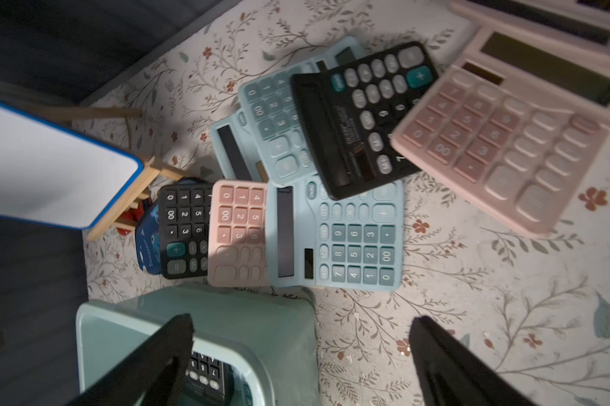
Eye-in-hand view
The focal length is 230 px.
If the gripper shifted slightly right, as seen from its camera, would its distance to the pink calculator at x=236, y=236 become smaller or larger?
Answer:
larger
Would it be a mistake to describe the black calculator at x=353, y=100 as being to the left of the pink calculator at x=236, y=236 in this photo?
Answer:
yes
